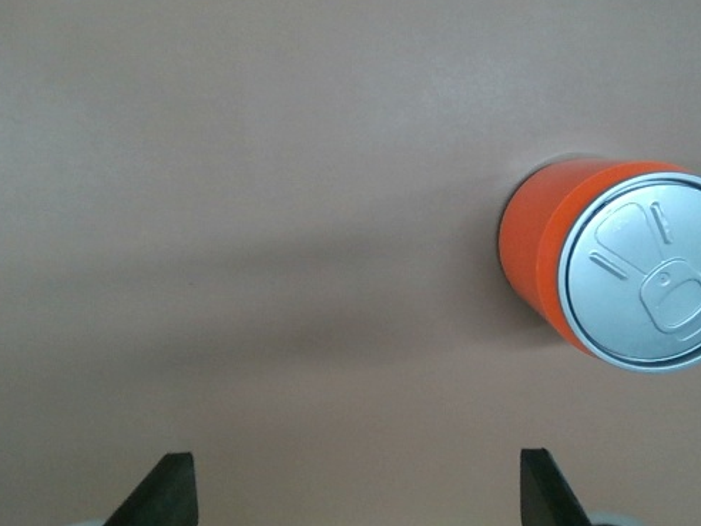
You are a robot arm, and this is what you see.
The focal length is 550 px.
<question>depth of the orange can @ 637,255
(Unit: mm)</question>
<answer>Roughly 438 millimeters.</answer>
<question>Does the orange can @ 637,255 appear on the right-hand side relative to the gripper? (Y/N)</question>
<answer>Y.</answer>
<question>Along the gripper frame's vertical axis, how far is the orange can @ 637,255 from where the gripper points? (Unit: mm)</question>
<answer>29 millimeters up.</answer>
